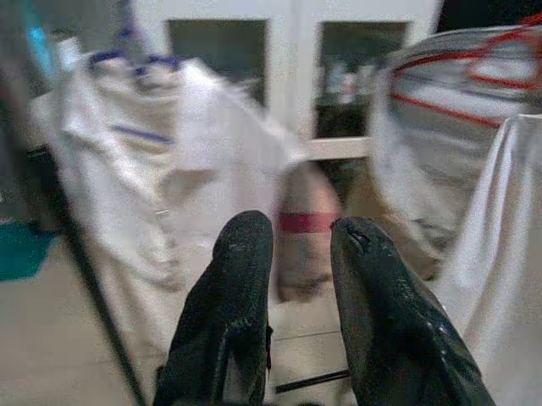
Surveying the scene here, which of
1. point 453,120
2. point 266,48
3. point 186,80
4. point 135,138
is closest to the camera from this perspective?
point 186,80

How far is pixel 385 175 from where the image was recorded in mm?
500

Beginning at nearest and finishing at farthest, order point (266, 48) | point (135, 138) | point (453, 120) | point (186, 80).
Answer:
1. point (186, 80)
2. point (135, 138)
3. point (453, 120)
4. point (266, 48)

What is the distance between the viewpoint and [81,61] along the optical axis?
0.341 metres

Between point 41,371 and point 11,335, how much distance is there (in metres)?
0.162

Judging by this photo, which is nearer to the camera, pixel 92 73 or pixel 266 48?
pixel 92 73

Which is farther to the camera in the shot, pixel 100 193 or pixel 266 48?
pixel 266 48

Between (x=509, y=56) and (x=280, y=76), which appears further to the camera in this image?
(x=280, y=76)

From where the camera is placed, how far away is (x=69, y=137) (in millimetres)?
378

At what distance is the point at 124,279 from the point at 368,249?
19.30 inches

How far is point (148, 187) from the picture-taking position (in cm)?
38.2

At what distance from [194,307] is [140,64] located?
31.0cm

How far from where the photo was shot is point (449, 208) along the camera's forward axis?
58.6 centimetres

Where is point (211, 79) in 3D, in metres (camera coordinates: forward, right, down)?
(0.289, -0.054, -0.105)

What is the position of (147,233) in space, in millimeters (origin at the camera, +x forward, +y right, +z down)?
(429, -159, 36)

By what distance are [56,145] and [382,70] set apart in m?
0.419

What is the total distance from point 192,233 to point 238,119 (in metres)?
0.145

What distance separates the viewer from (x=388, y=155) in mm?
525

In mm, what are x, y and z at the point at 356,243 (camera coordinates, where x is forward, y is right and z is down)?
(79, 19, 9)

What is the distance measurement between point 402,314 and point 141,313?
55.7 cm

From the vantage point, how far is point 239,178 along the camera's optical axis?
12.29 inches

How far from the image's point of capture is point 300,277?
1.071 ft

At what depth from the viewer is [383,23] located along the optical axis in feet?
2.758
